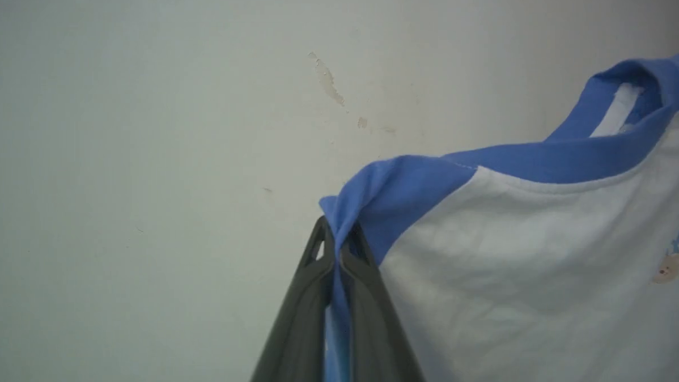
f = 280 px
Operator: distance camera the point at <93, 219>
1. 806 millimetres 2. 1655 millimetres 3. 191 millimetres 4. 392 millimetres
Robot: 4. 392 millimetres
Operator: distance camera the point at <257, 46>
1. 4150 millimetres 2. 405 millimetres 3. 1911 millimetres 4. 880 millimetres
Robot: 2. 405 millimetres
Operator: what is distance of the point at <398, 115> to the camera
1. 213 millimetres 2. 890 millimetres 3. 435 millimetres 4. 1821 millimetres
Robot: 3. 435 millimetres
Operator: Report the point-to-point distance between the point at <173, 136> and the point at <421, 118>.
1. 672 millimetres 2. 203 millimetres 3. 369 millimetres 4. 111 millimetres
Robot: 3. 369 millimetres
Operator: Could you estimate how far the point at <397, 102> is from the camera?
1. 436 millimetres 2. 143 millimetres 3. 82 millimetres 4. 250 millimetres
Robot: 1. 436 millimetres
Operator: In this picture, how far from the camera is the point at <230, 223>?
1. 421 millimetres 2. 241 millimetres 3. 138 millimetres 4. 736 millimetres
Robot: 1. 421 millimetres
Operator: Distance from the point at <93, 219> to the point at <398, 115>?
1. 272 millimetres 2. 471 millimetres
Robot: 2. 471 millimetres
